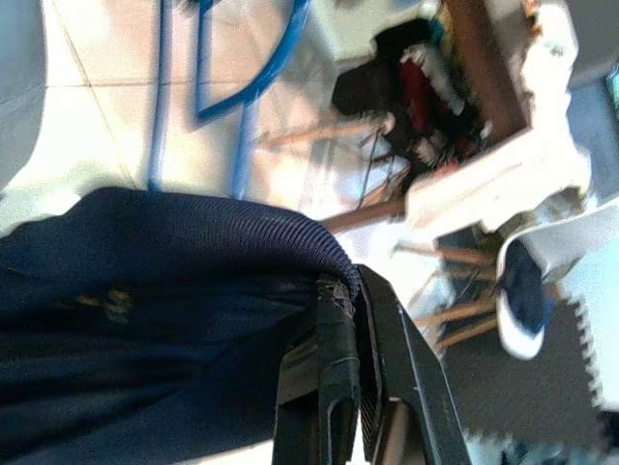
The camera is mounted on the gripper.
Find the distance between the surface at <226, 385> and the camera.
Close to 10.5 cm.
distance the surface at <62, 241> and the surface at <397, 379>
It's about 10.4 cm.
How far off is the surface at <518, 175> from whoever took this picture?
72.9 cm.
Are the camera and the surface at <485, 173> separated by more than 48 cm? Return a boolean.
true
